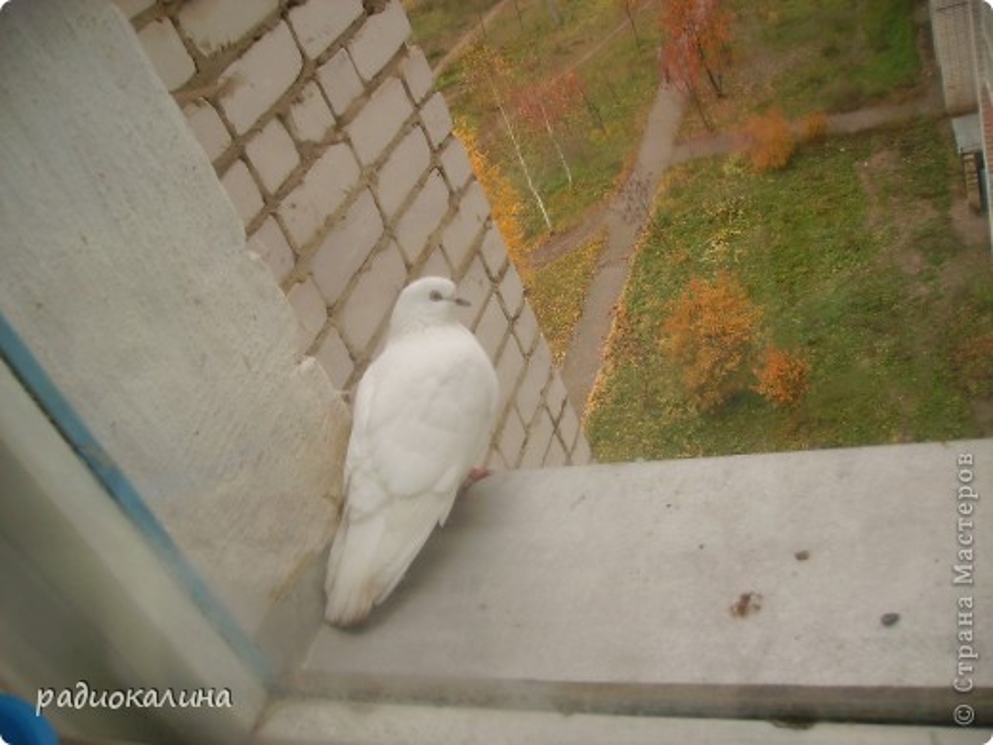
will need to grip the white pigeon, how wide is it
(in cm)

10.4

